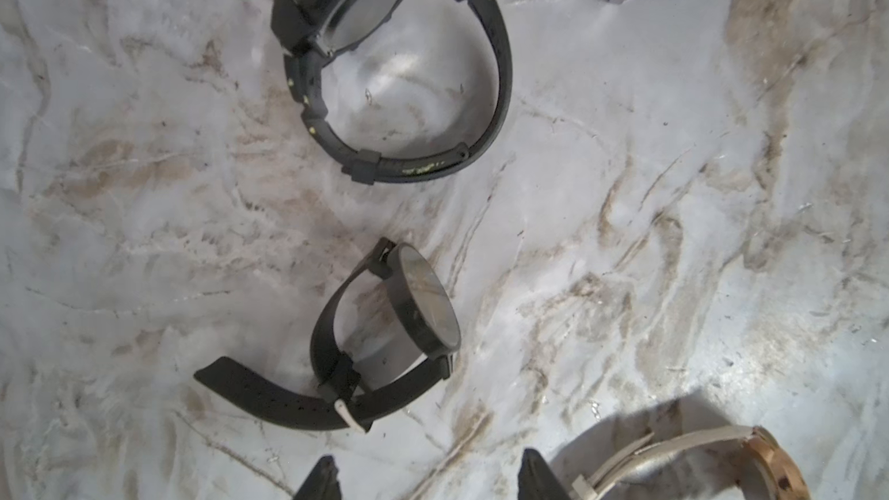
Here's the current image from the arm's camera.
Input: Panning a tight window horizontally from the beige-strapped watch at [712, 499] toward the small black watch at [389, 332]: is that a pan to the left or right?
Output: Left.
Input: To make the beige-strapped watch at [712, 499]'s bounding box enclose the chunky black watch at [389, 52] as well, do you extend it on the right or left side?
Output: Left.
